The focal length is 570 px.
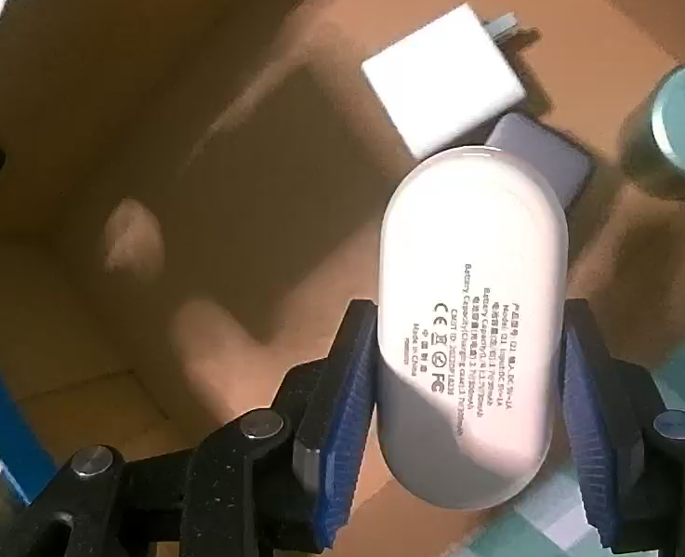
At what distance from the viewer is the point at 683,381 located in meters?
0.218

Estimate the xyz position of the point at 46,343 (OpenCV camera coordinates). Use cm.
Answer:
(-14.1, 3.6, 24.6)

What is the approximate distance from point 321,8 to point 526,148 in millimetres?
124

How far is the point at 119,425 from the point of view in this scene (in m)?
0.251

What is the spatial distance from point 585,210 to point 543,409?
0.146 metres

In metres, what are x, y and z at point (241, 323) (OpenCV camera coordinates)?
(-0.048, 0.022, 0.269)

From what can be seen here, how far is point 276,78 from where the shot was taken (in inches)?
10.09

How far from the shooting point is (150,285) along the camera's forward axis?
281mm

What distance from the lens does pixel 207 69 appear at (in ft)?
0.871

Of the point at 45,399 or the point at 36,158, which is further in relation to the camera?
the point at 36,158

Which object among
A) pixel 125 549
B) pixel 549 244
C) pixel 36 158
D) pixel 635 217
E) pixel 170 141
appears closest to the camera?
pixel 125 549

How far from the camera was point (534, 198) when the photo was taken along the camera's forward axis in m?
0.092

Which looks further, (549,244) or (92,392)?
(92,392)

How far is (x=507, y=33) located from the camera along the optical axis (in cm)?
21.8

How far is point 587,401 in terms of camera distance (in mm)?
83

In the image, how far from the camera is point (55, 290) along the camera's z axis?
0.279 meters

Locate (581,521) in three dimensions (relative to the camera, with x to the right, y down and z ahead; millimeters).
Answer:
(103, 118, 235)

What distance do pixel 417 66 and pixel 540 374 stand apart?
15.0 centimetres

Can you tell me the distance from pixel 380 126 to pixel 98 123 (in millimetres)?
141

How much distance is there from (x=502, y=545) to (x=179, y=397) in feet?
0.558

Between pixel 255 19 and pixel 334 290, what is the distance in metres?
0.135

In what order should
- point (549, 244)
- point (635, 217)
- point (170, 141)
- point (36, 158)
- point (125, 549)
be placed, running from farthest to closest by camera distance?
point (170, 141) → point (36, 158) → point (635, 217) → point (549, 244) → point (125, 549)
